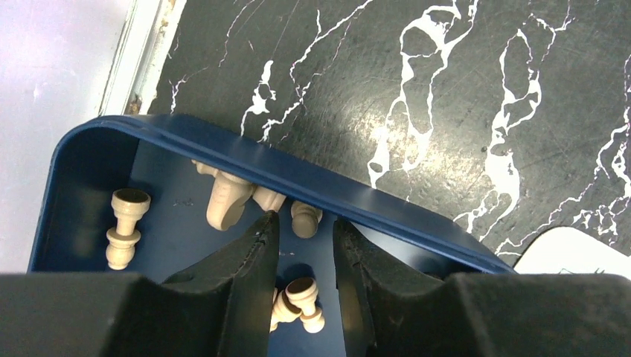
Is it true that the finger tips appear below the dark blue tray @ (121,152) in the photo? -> yes
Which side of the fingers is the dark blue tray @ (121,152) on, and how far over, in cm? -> left 8.4
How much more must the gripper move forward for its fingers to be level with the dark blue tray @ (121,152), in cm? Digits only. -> 2.2
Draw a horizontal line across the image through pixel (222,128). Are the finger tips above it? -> no
